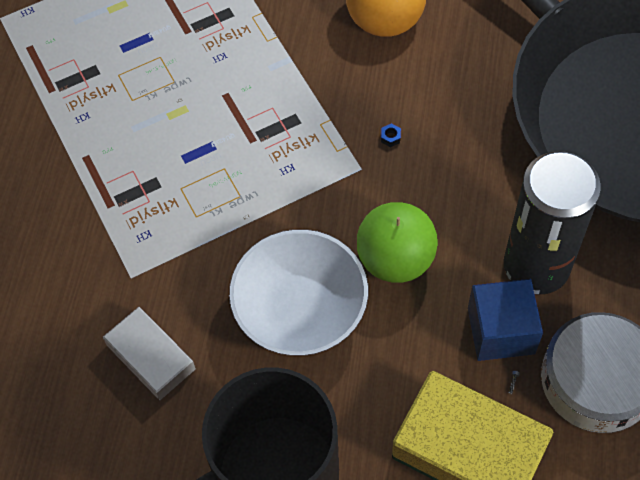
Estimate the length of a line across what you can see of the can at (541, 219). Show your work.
Actual size ≈ 5.1 cm
Opposite edges: (516, 210), (584, 235)
Size in pixels = √((584 - 516)² + (235 - 210)²) = 72 px
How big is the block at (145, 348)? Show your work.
Actual size ≈ 6.6 cm
Opposite edges: (120, 322), (178, 383)
Size in pixels = √((178 - 120)² + (383 - 322)²) = 84 px
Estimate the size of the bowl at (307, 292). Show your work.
Actual size ≈ 10.4 cm
Opposite edges: (230, 292), (367, 292)
Size in pixels = 367 - 230 = 137 px
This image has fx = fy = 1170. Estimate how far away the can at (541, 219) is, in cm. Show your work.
Depth = focal length · actual size / size in pixels = 1170 · 5.1 / 72 = 82.9 cm
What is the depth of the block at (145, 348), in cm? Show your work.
Depth = focal length · actual size / size in pixels = 1170 · 6.6 / 84 = 91.9 cm
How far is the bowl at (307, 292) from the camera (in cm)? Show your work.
Depth = focal length · actual size / size in pixels = 1170 · 10.4 / 137 = 88.8 cm
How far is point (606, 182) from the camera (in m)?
0.96
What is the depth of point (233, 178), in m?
0.97
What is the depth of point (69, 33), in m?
1.05
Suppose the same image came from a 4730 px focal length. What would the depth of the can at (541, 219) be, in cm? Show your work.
Depth = focal length · actual size / size in pixels = 4730 · 5.1 / 72 = 335.0 cm
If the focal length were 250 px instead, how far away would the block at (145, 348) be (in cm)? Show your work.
Depth = focal length · actual size / size in pixels = 250 · 6.6 / 84 = 19.6 cm
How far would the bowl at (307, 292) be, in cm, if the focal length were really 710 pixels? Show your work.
Depth = focal length · actual size / size in pixels = 710 · 10.4 / 137 = 53.9 cm
